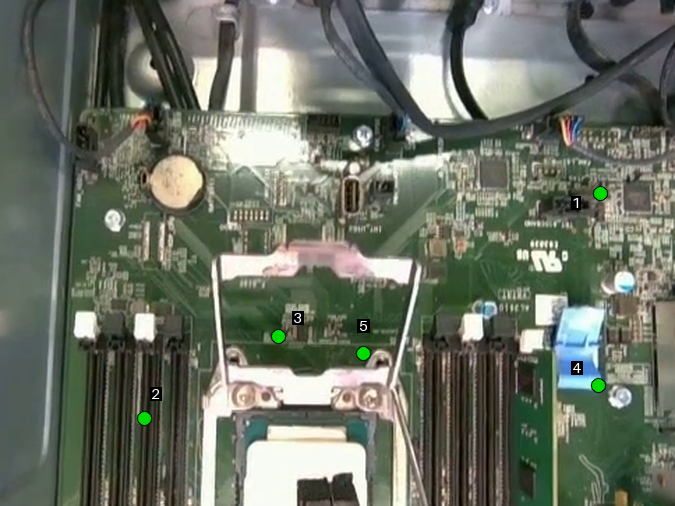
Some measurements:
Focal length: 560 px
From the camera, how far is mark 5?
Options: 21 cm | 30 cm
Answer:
21 cm
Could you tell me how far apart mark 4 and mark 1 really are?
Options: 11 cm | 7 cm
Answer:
7 cm
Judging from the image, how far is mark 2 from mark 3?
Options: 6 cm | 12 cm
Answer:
6 cm
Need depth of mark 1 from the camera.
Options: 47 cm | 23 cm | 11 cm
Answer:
23 cm
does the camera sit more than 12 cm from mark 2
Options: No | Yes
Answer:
Yes
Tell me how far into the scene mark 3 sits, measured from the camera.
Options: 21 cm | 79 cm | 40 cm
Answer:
21 cm
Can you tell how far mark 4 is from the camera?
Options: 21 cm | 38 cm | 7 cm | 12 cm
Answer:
21 cm
